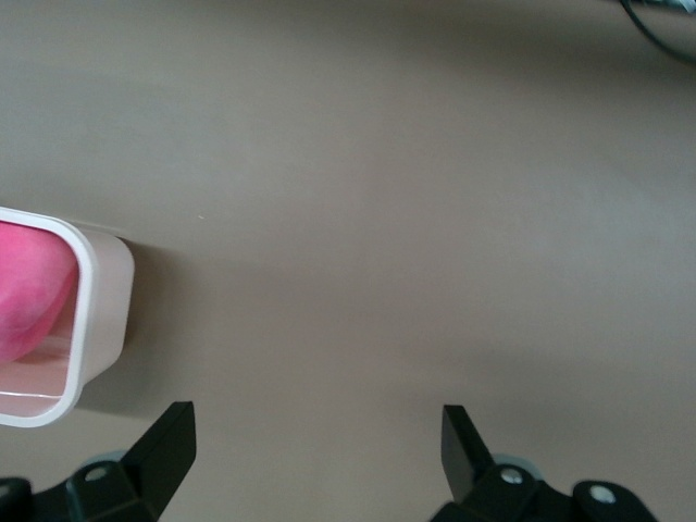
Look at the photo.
In the gripper's forward direction, the gap from the tips to the toy @ (34,295) measures thirty centimetres.
Compared with the fingertips, the toy @ (34,295) sits off to the side by thirty-three centimetres left.
